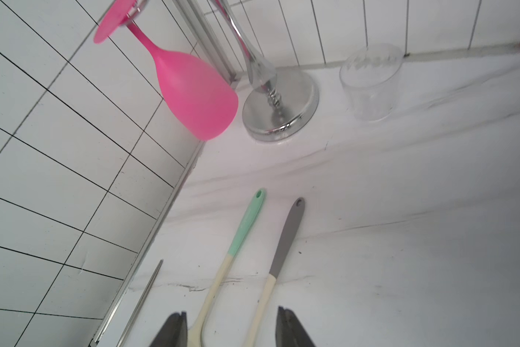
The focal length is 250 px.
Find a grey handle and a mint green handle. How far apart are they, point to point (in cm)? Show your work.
Grey handle: at (294, 216), depth ~ 36.8 cm
Mint green handle: at (257, 201), depth ~ 41.1 cm
Difference in the image plane ~ 5.4 cm
Depth difference = 41.1 - 36.8 = 4.3 cm
Straight-line distance = sqrt(difference in the image plane**2 + depth difference**2) = sqrt(5.4**2 + 4.3**2) = 6.9 cm
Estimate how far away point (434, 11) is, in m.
0.353
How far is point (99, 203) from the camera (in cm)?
49.0
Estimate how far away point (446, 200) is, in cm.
28.6
